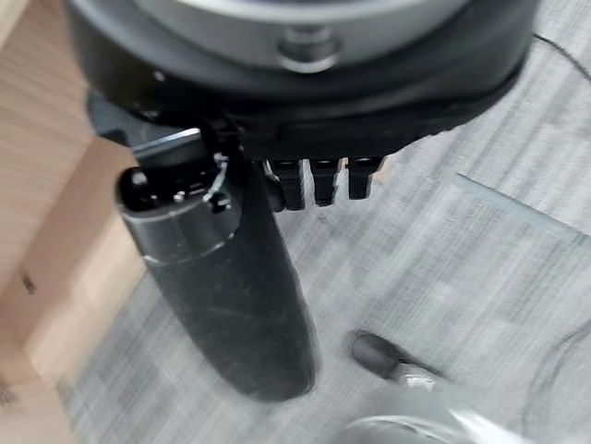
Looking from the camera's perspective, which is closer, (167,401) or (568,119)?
(568,119)

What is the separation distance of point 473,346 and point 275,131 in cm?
62.7

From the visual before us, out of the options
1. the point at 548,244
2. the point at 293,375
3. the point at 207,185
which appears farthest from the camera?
the point at 548,244

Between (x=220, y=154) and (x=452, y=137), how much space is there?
2.119ft

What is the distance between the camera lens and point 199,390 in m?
0.673

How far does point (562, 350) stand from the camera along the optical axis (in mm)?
491

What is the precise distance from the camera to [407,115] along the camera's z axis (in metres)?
0.058

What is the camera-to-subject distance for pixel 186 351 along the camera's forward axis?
0.694m

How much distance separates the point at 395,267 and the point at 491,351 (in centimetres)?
22.4

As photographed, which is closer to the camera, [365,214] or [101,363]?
[365,214]

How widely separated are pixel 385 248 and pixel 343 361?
0.258 m

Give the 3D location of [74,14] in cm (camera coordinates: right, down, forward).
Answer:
(-3.4, -3.3, 4.2)

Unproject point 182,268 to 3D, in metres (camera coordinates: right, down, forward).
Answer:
(-0.028, 0.009, 0.069)

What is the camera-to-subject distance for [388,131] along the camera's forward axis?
2.49 inches

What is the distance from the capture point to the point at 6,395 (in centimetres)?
62.0

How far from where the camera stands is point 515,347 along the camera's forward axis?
1.677 feet

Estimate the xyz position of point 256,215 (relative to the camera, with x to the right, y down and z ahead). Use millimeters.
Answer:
(-10, -4, 72)

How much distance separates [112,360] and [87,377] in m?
0.095

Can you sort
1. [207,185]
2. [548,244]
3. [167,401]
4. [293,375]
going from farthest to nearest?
[167,401]
[548,244]
[293,375]
[207,185]

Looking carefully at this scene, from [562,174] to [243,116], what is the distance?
69.1 cm

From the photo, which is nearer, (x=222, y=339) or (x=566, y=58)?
(x=222, y=339)

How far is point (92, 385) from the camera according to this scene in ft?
2.540

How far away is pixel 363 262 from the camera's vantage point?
60.9cm
